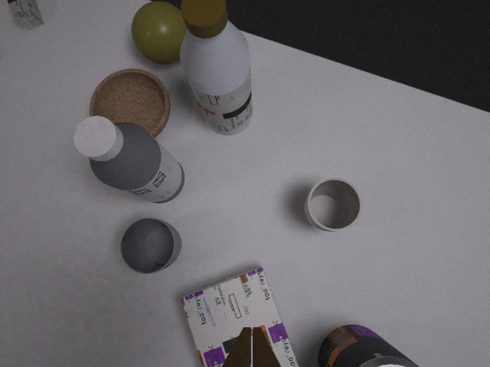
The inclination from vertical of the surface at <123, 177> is 26°.
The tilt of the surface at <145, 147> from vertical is 26°.
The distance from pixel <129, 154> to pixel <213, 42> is 0.104 m.
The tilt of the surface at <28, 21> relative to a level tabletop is 90°.
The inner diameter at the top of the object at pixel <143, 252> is 0.051 m.
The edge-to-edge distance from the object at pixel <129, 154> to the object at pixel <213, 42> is 0.055 m.
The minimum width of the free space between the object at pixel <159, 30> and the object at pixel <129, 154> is 0.101 m.
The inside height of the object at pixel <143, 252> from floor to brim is 0.051 m.
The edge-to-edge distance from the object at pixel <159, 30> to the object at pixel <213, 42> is 0.050 m.
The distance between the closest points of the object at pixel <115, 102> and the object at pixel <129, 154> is 0.012 m.
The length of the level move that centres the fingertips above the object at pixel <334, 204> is 0.109 m.
